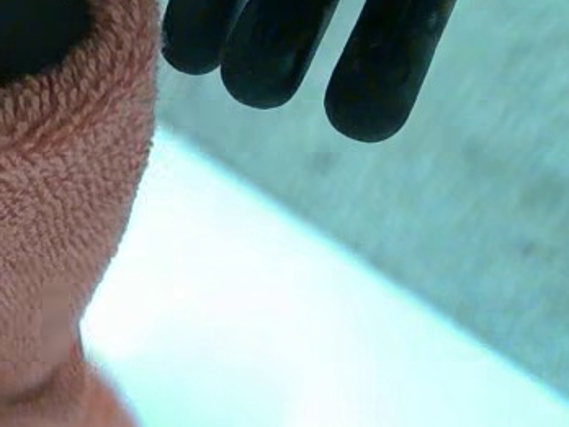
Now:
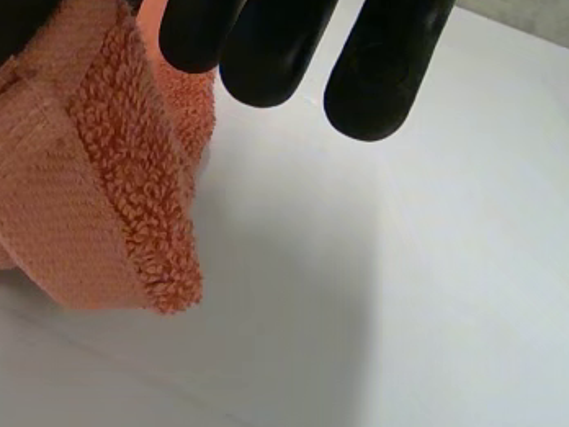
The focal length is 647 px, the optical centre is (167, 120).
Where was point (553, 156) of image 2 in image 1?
out of view
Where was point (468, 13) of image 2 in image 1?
[538, 388]
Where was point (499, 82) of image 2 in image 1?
out of view
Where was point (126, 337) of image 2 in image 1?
out of view
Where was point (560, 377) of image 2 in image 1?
out of view
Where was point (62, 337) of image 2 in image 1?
out of view
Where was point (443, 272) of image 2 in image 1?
out of view
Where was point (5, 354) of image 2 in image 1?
out of view
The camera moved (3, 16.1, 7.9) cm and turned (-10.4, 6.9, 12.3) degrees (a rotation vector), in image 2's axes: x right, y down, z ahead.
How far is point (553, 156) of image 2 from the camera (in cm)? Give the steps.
Same point in image 1: out of view, so can't triangulate
Depth ≈ 31.8 cm
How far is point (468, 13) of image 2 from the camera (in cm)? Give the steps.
Same point in image 1: (538, 388)
Lens distortion: small
With the camera's turn undone = (538, 388) rotated by (10.4, -6.9, -12.3) degrees = (459, 181)
Parallax in y = 181 - 13 = 168 px
Pixels from centre = 181 - 120 = 61 px
Depth = (focal length × move down - pixels from centre × move ahead) / parallax = (647 × 16.1 - 61 × 7.9) / 168 = (10416.7 - 481.9) / 168 = 9934.8 / 168 = 59.1 cm
